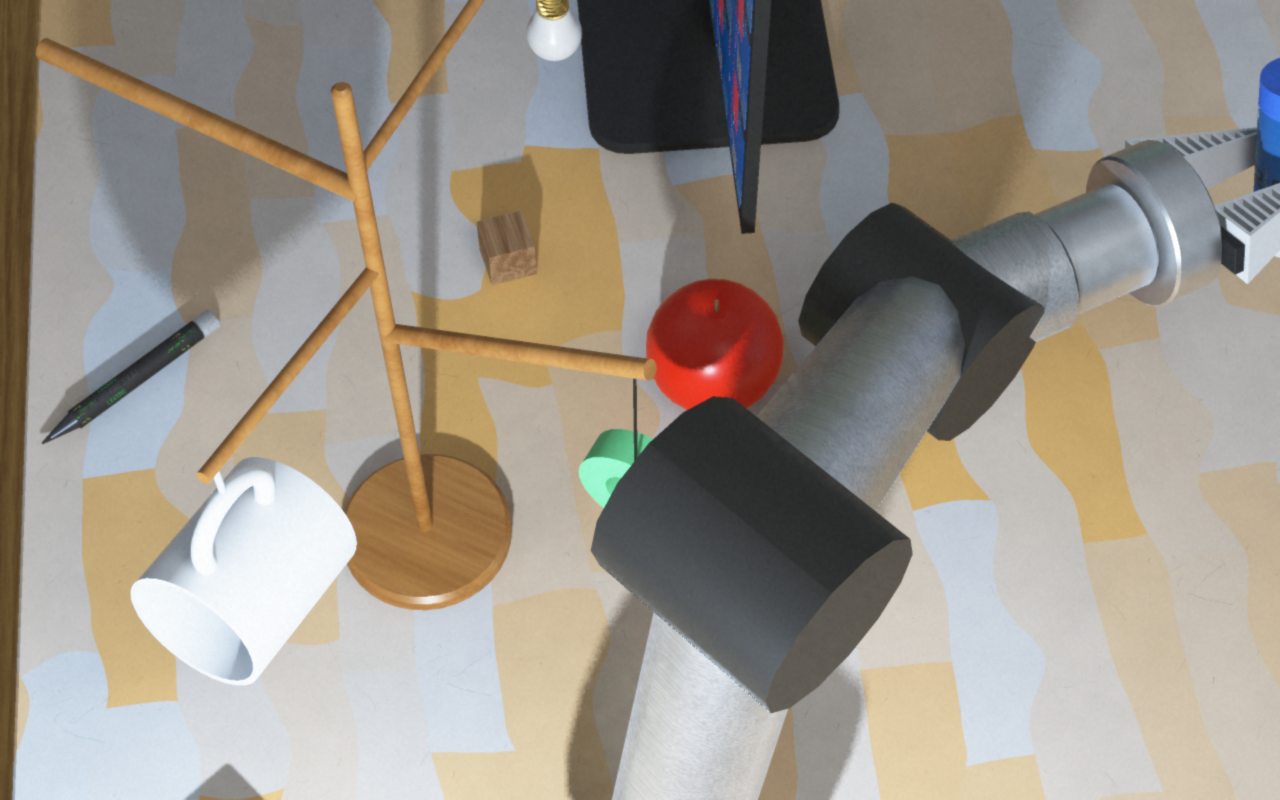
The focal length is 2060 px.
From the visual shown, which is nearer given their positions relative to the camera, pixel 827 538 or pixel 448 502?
pixel 827 538

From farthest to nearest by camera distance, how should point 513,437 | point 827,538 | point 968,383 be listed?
point 513,437
point 968,383
point 827,538

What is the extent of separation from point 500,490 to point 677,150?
0.288m

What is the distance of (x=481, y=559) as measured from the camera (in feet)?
3.943

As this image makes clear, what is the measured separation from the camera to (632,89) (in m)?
1.397

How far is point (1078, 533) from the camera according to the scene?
4.019 feet

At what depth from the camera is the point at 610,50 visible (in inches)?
55.75

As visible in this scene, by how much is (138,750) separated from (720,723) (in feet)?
1.562

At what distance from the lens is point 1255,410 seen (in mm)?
1270

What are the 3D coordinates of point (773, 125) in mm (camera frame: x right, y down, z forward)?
(89, -184, 1380)

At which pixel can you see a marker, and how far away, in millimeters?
(136, 374), 1273 millimeters

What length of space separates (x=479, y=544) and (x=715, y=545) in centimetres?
49.4

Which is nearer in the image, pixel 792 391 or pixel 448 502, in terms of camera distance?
pixel 792 391

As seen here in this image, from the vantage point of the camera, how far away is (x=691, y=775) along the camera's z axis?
2.736 feet

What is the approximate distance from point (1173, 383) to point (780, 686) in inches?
24.49

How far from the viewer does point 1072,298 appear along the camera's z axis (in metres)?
0.996

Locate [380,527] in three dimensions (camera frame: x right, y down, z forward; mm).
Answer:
(-153, 75, 1213)

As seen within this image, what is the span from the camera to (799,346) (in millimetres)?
1297
